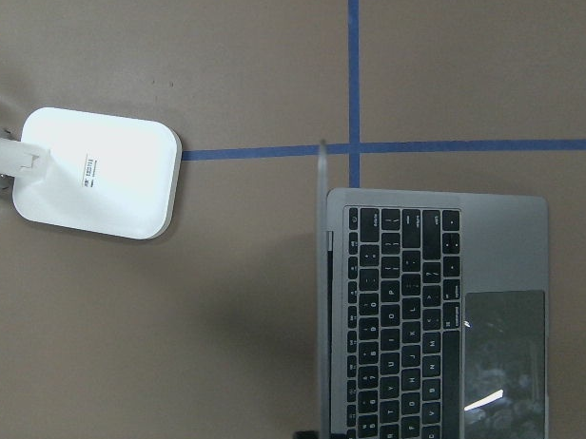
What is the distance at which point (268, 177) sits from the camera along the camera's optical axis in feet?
1.44

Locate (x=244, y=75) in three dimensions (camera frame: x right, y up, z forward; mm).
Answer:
(-49, 145, 444)

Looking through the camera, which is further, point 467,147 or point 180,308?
point 180,308

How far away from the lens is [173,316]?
0.45 metres

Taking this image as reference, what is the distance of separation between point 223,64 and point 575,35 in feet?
1.09

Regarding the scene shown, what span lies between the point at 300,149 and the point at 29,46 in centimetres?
32.1

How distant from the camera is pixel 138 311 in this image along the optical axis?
45.3 centimetres

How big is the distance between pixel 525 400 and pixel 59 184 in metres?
0.49

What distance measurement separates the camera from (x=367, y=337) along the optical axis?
1.334 ft

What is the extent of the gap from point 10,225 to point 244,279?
266 millimetres

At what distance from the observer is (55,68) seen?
1.552 feet

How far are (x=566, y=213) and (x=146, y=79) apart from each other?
427 millimetres

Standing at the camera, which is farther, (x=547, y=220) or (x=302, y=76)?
(x=302, y=76)

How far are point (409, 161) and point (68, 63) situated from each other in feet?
1.22

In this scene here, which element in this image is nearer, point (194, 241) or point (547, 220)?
point (547, 220)

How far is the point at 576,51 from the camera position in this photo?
40.1 cm

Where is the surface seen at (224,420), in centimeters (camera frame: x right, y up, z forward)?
(-6.8, -19.9, 43.7)

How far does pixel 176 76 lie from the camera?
45.4 cm

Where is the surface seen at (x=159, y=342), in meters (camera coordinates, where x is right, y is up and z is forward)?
(-0.136, -0.125, 0.449)

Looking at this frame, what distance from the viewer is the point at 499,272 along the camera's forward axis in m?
0.40

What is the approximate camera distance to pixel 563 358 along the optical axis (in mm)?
394
